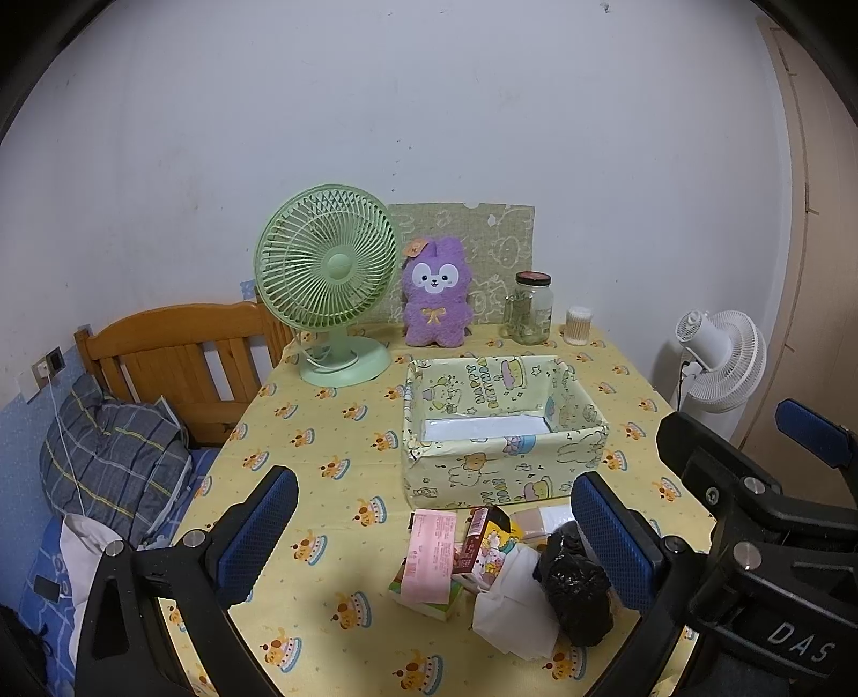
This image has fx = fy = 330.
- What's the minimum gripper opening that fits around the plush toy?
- 12.3 cm
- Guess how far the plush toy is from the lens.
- 62.3 cm
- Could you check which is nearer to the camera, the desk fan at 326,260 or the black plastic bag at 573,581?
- The black plastic bag
